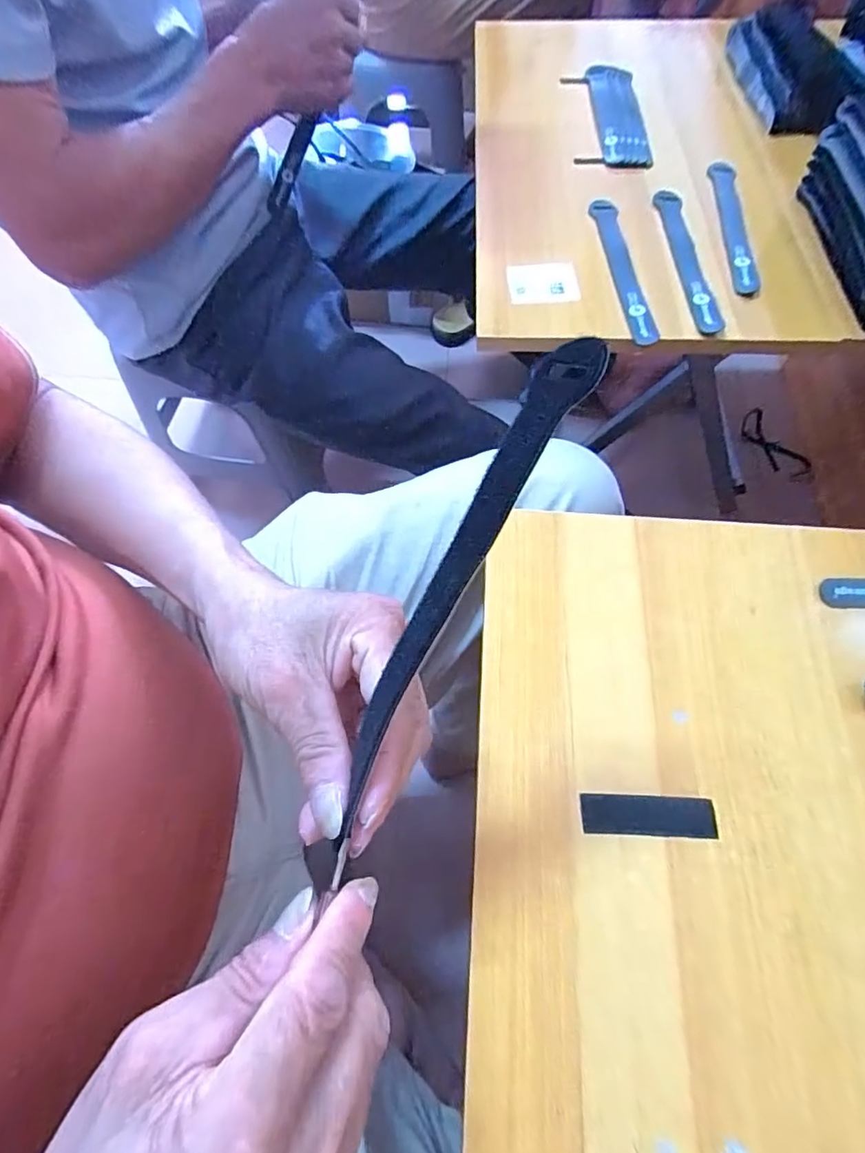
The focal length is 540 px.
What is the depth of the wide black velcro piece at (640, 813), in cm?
28.2
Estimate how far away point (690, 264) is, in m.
0.48
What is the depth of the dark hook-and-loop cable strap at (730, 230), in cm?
50.5
